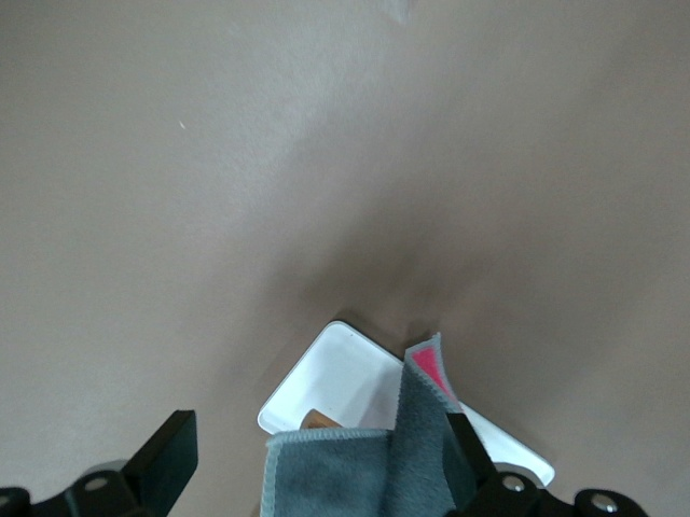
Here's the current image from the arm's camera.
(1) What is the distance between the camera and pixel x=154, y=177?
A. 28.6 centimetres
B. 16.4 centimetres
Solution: A
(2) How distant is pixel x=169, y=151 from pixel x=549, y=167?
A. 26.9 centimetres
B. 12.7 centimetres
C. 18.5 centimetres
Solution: A
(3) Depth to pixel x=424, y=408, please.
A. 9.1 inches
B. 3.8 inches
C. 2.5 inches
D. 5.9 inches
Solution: A
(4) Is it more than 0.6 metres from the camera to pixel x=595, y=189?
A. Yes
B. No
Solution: B
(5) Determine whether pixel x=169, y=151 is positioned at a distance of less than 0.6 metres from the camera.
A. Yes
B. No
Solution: A
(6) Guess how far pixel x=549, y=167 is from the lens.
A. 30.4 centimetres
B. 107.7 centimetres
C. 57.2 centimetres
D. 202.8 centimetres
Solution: A
